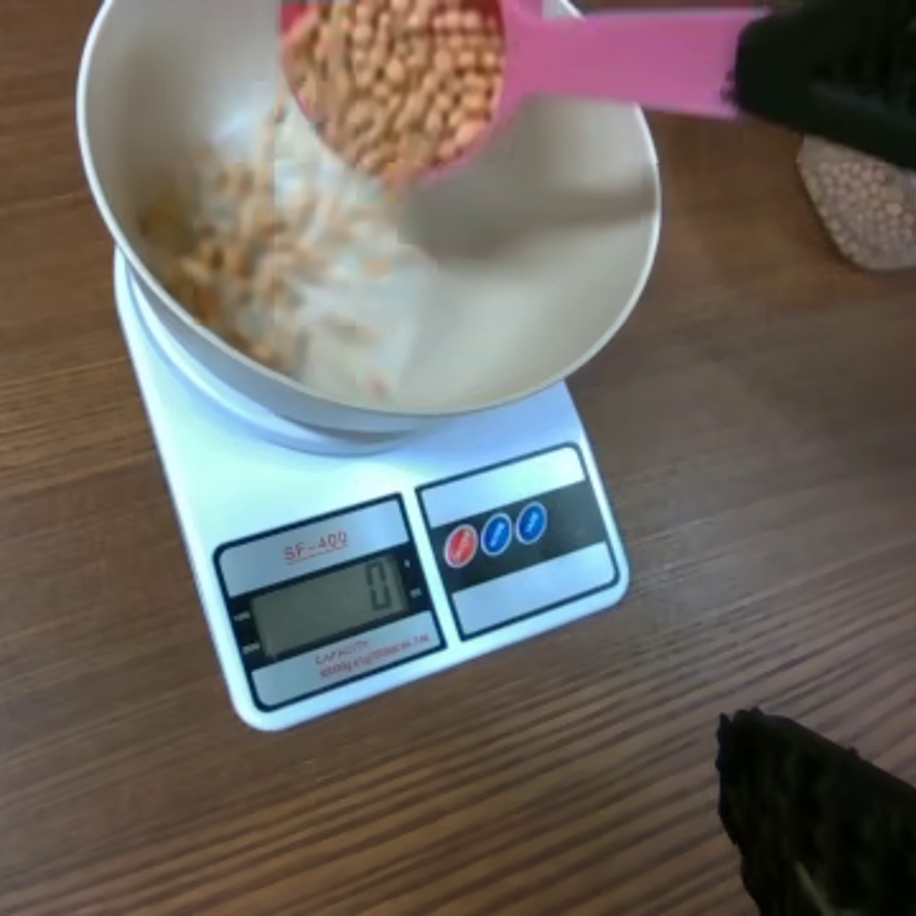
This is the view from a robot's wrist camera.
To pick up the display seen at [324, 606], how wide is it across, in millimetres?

~20 millimetres

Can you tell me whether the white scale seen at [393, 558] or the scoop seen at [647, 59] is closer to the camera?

The scoop

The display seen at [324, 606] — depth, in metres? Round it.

~0.27 metres

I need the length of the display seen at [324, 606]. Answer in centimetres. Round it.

~5 centimetres

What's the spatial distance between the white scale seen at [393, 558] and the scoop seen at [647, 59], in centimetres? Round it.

~17 centimetres

